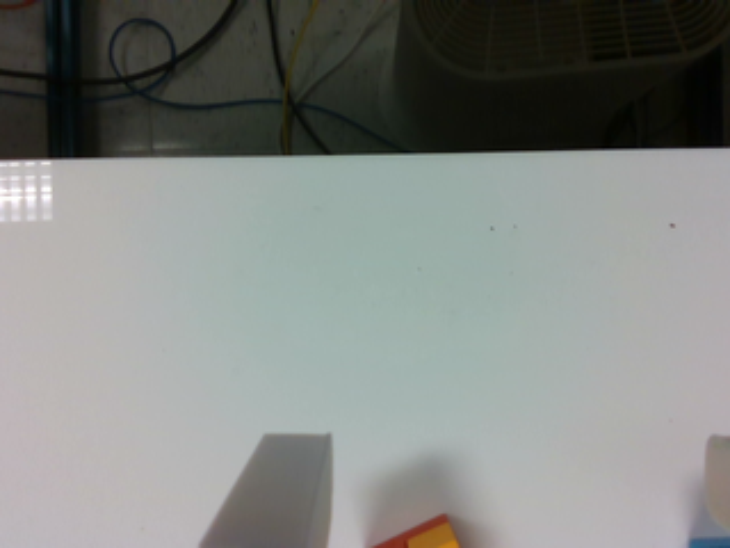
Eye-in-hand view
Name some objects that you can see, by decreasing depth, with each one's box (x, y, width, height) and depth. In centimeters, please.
- black cable: [0, 0, 240, 87], 121.3 cm
- black cable: [267, 0, 64, 155], 121.1 cm

